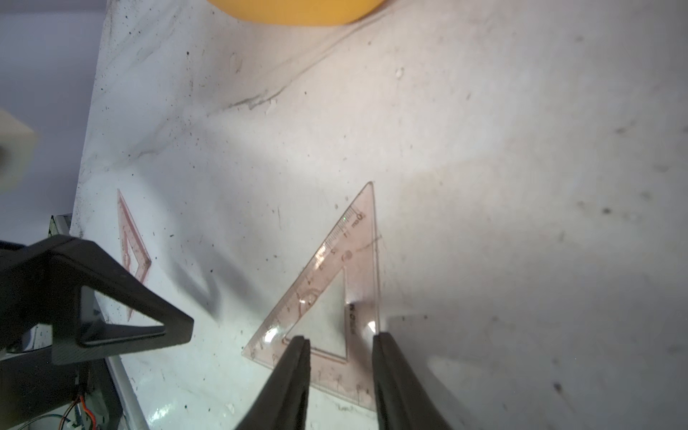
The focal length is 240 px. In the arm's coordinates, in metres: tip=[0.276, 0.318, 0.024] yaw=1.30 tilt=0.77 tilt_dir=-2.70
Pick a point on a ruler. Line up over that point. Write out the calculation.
Ruler: at (347, 251)
Spot straight below the gripper: (356, 336)
Offset right in the picture: about -0.003 m
Offset up in the picture: about 0.034 m
Picture right, in the arm's axes = (cos(yaw), sin(yaw)) = (cos(1.30), sin(1.30)) = (0.267, 0.964)
Picture up, in the arm's axes = (-sin(yaw), cos(yaw)) = (-0.964, 0.267)
Move = offset right * picture right + offset up * picture up = -0.003 * (0.267, 0.964) + 0.034 * (-0.964, 0.267) = (-0.034, 0.006) m
Goal = tip + move = (0.276, 0.318) + (-0.034, 0.006) = (0.242, 0.324) m
Distance to move = sqrt((-0.034)^2 + 0.006^2) = 0.035 m
Lined up already (within 0.02 m)? 0.035 >= 0.02, so no
